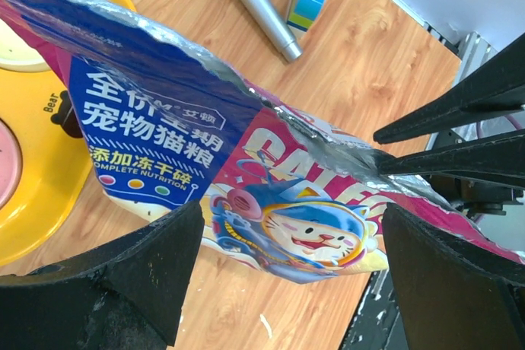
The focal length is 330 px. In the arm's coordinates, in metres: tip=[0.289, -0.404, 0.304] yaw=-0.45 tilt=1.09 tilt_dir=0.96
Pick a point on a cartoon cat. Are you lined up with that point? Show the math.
Cartoon cat: at (281, 224)
Where the gripper would land if it went straight down: (249, 216)
Error right in the image ~ 0.019 m
Error up in the image ~ -0.005 m
Image right, in the arm's axes = (cos(yaw), sin(yaw)) = (cos(-0.45), sin(-0.45)) = (0.900, -0.435)
Image up, in the arm's axes = (-sin(yaw), cos(yaw)) = (0.435, 0.900)
Move = error right * image right + error up * image up = 0.019 * (0.900, -0.435) + (-0.005) * (0.435, 0.900) = (0.015, -0.013) m
New position = tip + move = (0.289, -0.404) + (0.015, -0.013) = (0.304, -0.417) m
Length of the move = sqrt(0.015**2 + (-0.013)**2) = 0.01985 m
Lined up (within 0.02 m)? 0.01985 < 0.02, so yes
